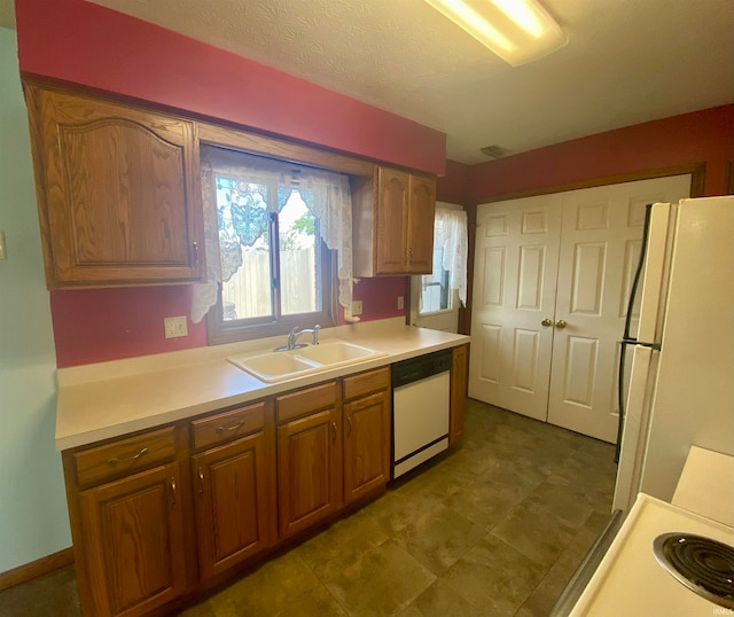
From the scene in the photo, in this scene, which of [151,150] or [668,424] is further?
[151,150]

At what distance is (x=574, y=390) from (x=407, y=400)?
1.66 m

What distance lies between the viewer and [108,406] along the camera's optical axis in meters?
1.36

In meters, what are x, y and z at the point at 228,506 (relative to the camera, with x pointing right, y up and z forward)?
(-0.59, -0.85, 1.52)

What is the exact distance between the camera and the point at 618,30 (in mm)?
1507

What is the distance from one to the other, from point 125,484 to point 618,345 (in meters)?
3.17

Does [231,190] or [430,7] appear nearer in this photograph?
[430,7]

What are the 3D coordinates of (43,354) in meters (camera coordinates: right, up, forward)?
(-1.46, -0.21, 1.59)

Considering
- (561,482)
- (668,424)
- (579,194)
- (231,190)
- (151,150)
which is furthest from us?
(579,194)

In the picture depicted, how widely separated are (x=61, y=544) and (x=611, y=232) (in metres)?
3.88

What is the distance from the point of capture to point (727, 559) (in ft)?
2.49

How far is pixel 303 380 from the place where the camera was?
170 cm

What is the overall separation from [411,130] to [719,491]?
2355 millimetres

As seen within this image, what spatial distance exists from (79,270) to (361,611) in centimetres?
179

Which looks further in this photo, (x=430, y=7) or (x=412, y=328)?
(x=412, y=328)

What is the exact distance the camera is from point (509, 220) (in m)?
3.25

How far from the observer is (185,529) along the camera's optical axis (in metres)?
1.42

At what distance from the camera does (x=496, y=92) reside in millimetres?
2049

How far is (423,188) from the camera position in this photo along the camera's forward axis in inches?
101

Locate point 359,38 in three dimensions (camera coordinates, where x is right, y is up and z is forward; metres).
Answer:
(-0.03, 1.19, 1.56)

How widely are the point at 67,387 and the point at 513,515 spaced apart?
2402 millimetres

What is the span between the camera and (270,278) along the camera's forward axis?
224 cm

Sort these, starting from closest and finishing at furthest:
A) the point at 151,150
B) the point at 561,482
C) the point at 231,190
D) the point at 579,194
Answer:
the point at 151,150 < the point at 231,190 < the point at 561,482 < the point at 579,194
